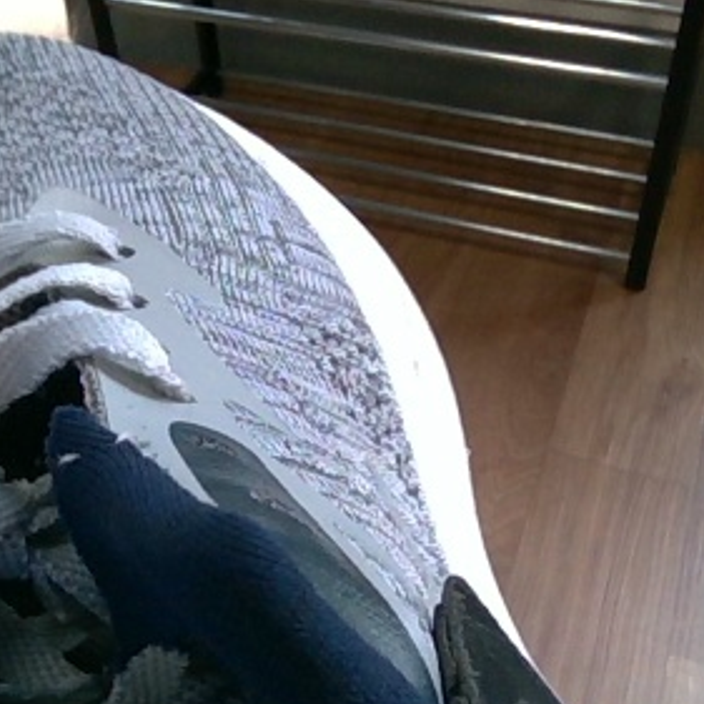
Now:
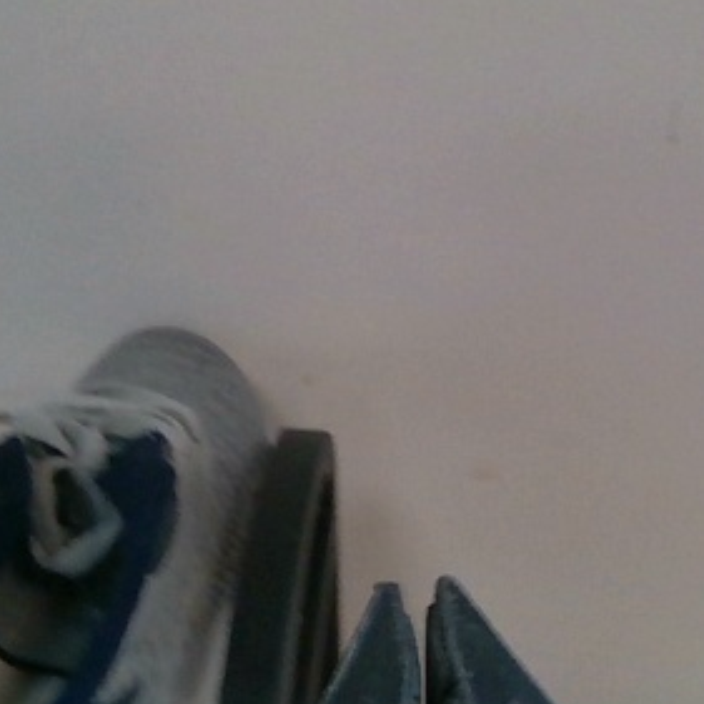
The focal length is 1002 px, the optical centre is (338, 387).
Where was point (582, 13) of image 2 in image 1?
out of view
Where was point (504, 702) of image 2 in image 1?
on the gripper
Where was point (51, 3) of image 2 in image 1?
out of view
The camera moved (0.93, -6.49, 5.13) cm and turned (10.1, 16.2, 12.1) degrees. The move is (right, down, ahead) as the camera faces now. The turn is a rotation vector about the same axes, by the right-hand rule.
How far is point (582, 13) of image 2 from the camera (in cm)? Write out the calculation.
Match in image 1: out of view, so can't triangulate
Depth: about 32.2 cm
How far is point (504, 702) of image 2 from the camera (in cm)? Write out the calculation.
Match in image 1: it moves with the camera, so can't triangulate
Depth: about 7.8 cm
